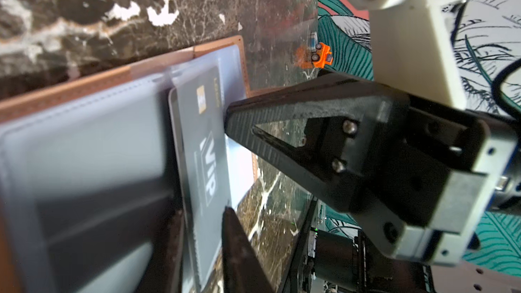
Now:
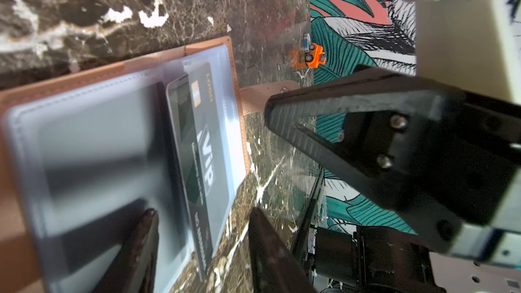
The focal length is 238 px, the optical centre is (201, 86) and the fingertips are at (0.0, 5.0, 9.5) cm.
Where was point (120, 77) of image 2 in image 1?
[125, 84]
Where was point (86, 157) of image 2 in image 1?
[88, 182]
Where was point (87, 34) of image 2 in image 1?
[89, 34]
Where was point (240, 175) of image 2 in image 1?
[248, 181]
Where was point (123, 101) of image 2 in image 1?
[129, 111]
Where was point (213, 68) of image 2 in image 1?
[221, 71]
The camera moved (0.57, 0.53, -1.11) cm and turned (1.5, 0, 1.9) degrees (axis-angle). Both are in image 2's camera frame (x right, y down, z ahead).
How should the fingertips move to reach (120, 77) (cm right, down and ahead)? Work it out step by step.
In image 1: (125, 84)
Lens distortion: small
Corrected for the turn = (125, 84) rotated by (-1.5, 0, -1.9) degrees = (125, 93)
Shift in y = 93 - 77 = 16 px
Pixels from centre = 93 - 86 = 7 px
Depth = (focal length * move down - pixels from centre * move ahead) / shift = (238 * 0.53 - 7 * (-1.11)) / 16 = (126.14 - (-7.77)) / 16 = 133.91 / 16 = 8.4 cm
Right of the camera = (x - centre x) * depth / focal length = (120 - 201) * 8.4 / 238 = -2.9 cm
Down from the camera = (y - centre y) * depth / focal length = (77 - 86) * 8.4 / 238 = -0.3 cm
From the fingertips = (right, down, depth) - fingertips = (-2.9, -0.3, 8.4) - (0.0, 5.0, 9.5) = (-2.9, -5.3, -1.1) cm
Between the fingers? no
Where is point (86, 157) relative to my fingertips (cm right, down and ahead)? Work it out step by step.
In image 1: (88, 182)
Lens distortion: small
Corrected for the turn = (88, 182) rotated by (-1.5, 0, -1.9) degrees = (90, 193)
Shift in y = 193 - 157 = 36 px
Pixels from centre = 193 - 86 = 107 px
Depth = (focal length * move down - pixels from centre * move ahead) / shift = (238 * 0.53 - 107 * (-1.11)) / 36 = (126.14 - (-118.77)) / 36 = 244.91 / 36 = 6.8 cm
Right of the camera = (x - centre x) * depth / focal length = (86 - 201) * 6.8 / 238 = -3.3 cm
Down from the camera = (y - centre y) * depth / focal length = (157 - 86) * 6.8 / 238 = 2.0 cm
From the fingertips = (right, down, depth) - fingertips = (-3.3, 2.0, 6.8) - (0.0, 5.0, 9.5) = (-3.3, -3.0, -2.7) cm
Between the fingers? no
